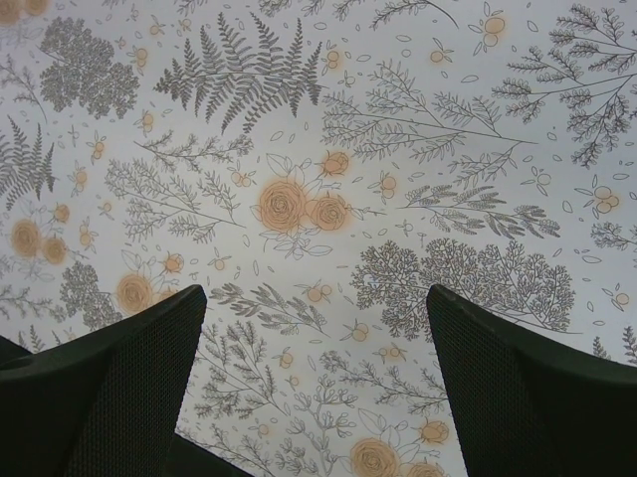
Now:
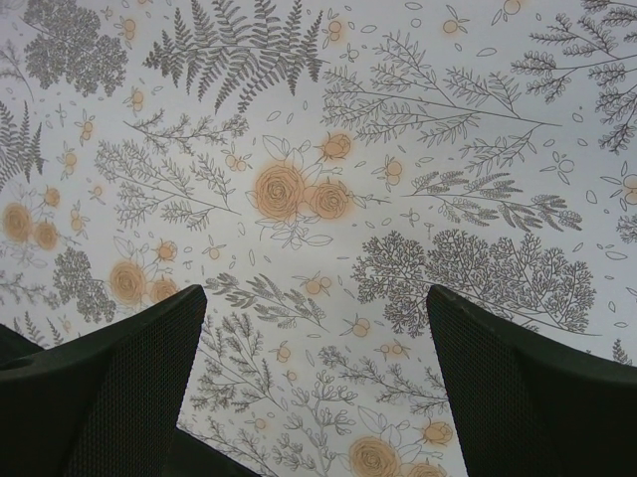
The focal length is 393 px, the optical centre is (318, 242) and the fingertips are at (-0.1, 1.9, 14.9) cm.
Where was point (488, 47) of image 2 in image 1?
[471, 75]
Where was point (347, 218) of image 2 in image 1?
[346, 229]
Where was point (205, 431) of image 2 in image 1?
[209, 439]
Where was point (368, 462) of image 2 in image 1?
[369, 463]
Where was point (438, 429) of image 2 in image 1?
[435, 428]
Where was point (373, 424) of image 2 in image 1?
[373, 426]
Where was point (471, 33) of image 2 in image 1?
[455, 62]
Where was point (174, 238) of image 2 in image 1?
[181, 250]
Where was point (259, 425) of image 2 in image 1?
[262, 431]
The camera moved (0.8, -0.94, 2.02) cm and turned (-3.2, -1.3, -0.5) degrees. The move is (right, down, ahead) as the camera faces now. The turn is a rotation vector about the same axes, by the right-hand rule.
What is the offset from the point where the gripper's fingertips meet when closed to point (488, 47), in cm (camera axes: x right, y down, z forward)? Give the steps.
In image 1: (471, 75)
Lens distortion: small
Corrected for the turn = (471, 75) rotated by (3.2, 1.3, 0.5) degrees = (487, 48)
Parallax in x = 487 - 488 = -1 px, too small to triangulate
Depth ≈ 24.7 cm
Right of the camera ≈ 10.8 cm
Down from the camera ≈ -12.5 cm
From the fingertips = (right, down, depth) - fingertips = (10.8, -12.5, 24.7) - (-0.1, 1.9, 14.9) = (10.9, -14.4, 9.8) cm
Between the fingers? no
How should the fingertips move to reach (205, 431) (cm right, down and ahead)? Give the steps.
In image 1: (209, 439)
Lens distortion: small
Corrected for the turn = (209, 439) rotated by (3.2, 1.3, 0.5) degrees = (220, 410)
Parallax in y = 410 - 431 = -21 px
Pixels from centre = 410 - 242 = 168 px
Depth = (focal length * move down - pixels from centre * move ahead) / parallax = (393 * (-0.94) - 168 * 2.02) / (-21) = (-369.42 - 339.36) / (-21) = -708.78 / (-21) = 33.8 cm
Right of the camera ≈ -9.8 cm
Down from the camera ≈ 16.4 cm
From the fingertips = (right, down, depth) - fingertips = (-9.8, 16.4, 33.8) - (-0.1, 1.9, 14.9) = (-9.7, 14.5, 18.9) cm
Between the fingers? no
